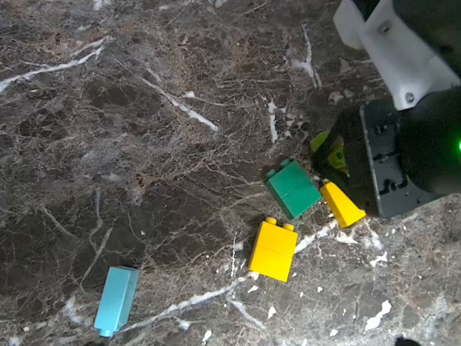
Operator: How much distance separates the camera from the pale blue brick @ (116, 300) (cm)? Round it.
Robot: 21 cm
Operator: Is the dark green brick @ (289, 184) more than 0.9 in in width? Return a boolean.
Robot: true
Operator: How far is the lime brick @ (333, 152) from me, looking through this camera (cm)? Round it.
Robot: 25 cm
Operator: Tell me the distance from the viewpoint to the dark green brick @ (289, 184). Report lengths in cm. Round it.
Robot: 26 cm
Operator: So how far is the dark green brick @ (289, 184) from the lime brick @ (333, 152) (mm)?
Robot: 44 mm
